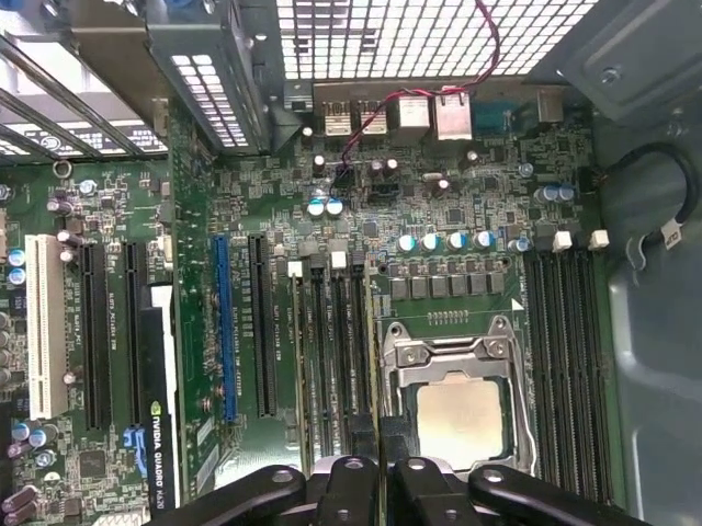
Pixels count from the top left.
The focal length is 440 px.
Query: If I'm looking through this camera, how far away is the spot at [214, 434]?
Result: 18.4 cm
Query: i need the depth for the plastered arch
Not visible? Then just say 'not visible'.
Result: not visible
